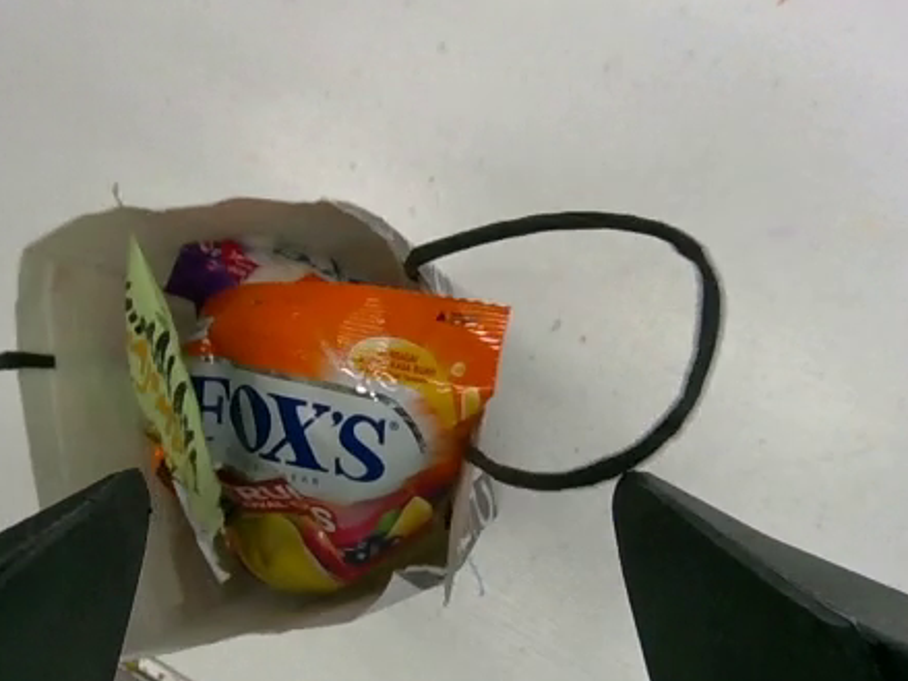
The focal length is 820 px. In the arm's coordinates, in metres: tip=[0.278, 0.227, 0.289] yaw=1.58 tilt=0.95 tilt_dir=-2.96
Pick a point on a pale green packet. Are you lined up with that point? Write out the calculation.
Pale green packet: at (156, 361)
Where the gripper would land if it went straight down: (444, 474)
Error right in the image ≈ -0.083 m
Error up in the image ≈ 0.032 m
Image right, in the arm's axes = (cos(yaw), sin(yaw)) = (cos(1.58), sin(1.58)) = (-0.009, 1.000)
Image up, in the arm's axes = (-sin(yaw), cos(yaw)) = (-1.000, -0.009)
Move = error right × image right + error up × image up = -0.083 × (-0.009, 1.000) + 0.032 × (-1.000, -0.009) = (-0.031, -0.083) m
Target = tip + move = (0.278, 0.227) + (-0.031, -0.083) = (0.247, 0.144) m
Length of the move = √((-0.031)² + (-0.083)²) = 0.089 m
Lined up (within 0.02 m)? 0.089 ≥ 0.02, so no
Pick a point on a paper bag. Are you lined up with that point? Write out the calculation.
Paper bag: at (83, 412)
Where the gripper would land if it went straight down: (444, 474)
Error right in the image ≈ -0.115 m
Error up in the image ≈ 0.017 m
Image right, in the arm's axes = (cos(yaw), sin(yaw)) = (cos(1.58), sin(1.58)) = (-0.009, 1.000)
Image up, in the arm's axes = (-sin(yaw), cos(yaw)) = (-1.000, -0.009)
Move = error right × image right + error up × image up = -0.115 × (-0.009, 1.000) + 0.017 × (-1.000, -0.009) = (-0.016, -0.115) m
Target = tip + move = (0.278, 0.227) + (-0.016, -0.115) = (0.262, 0.112) m
Length of the move = √((-0.016)² + (-0.115)²) = 0.116 m
Lined up (within 0.02 m)? 0.116 ≥ 0.02, so no
